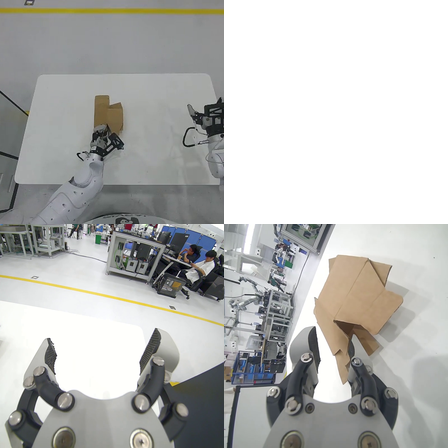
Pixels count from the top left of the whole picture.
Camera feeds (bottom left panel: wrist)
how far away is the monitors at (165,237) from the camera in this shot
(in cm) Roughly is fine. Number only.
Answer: 238
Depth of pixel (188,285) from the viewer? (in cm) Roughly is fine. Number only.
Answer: 250
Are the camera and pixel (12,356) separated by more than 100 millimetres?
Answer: Yes.
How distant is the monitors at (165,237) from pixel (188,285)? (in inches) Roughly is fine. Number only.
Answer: 53
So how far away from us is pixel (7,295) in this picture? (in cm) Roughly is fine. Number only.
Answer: 144
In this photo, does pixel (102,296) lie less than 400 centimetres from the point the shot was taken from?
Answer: Yes.
